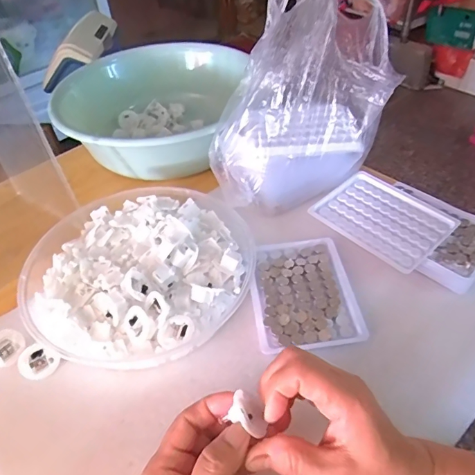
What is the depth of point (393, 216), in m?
0.458
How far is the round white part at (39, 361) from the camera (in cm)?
37.6
